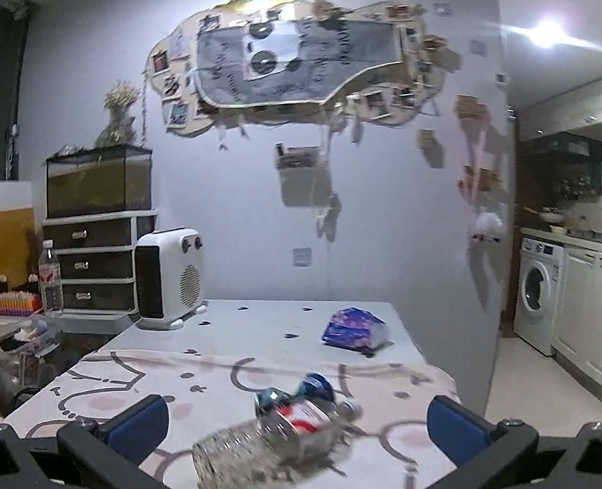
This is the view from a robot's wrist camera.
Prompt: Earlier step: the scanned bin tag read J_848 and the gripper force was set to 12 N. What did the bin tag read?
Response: The bin tag read J_848.

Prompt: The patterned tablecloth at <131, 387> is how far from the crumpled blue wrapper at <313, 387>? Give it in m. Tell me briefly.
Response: Best guess: 0.339m.

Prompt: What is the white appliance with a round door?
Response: It is a front-loading washing machine.

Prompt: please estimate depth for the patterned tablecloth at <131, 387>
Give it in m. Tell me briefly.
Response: Depth: 0.595m.

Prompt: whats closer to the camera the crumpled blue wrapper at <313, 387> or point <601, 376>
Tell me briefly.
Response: Going with the crumpled blue wrapper at <313, 387>.

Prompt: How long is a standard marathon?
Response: A standard marathon is about 42.2 kilometres long.

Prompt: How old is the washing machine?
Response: The photo can't show how old the washing machine is.

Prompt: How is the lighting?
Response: Dim, with a bright ceiling light at right

